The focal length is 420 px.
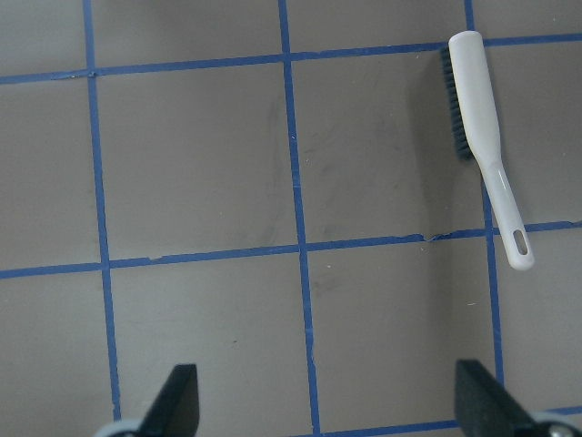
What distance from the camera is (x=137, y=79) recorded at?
524 millimetres

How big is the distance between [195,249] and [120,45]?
0.272m

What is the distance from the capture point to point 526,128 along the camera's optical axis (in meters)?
0.537

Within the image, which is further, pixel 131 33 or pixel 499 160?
pixel 131 33

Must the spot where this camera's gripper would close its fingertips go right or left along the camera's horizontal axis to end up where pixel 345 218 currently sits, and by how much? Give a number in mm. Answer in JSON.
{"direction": "right", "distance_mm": 51}

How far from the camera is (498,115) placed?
53.6 cm

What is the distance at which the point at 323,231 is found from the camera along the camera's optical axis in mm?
531

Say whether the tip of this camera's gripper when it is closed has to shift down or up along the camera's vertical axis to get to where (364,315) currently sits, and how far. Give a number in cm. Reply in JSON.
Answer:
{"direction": "down", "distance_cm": 6.6}

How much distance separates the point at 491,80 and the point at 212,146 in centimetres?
36.5

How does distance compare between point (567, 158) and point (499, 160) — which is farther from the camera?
point (567, 158)

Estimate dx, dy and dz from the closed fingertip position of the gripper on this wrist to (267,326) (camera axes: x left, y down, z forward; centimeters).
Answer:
(4.7, 7.9, 36.9)

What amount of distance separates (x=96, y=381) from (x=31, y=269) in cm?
16.1

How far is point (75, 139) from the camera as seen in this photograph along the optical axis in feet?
1.711

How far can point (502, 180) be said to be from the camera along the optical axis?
478 millimetres

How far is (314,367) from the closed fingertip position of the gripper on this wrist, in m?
0.394

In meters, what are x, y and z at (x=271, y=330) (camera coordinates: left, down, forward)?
(0.032, 0.145, 0.529)

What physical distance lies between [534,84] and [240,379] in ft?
1.738

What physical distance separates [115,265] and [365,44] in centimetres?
41.8

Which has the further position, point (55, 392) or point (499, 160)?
point (55, 392)

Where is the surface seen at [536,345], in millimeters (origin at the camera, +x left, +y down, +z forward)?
(-308, 167, 538)

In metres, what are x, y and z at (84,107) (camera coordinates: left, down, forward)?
(0.264, -0.134, 0.522)

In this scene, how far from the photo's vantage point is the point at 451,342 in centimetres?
53.5

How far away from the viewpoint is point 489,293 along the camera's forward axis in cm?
53.7

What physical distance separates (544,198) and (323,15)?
36.6 centimetres

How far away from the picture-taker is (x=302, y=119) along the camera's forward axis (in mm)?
529
